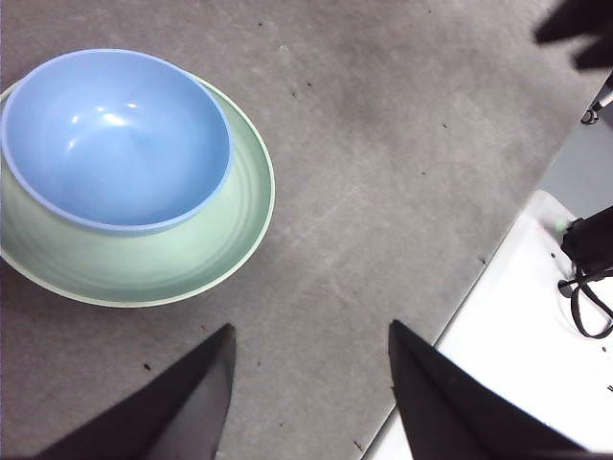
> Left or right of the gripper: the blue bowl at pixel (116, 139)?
left
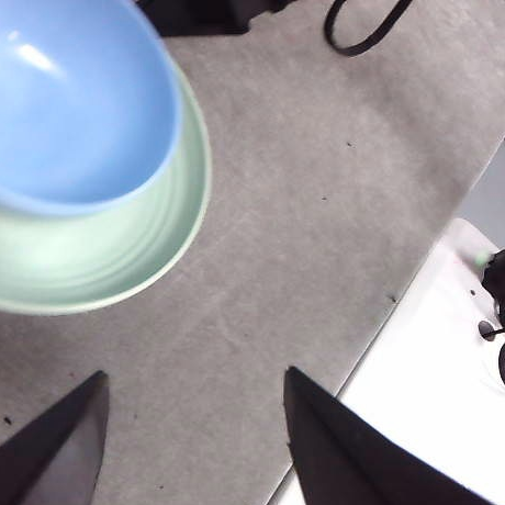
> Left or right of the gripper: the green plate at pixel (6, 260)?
left
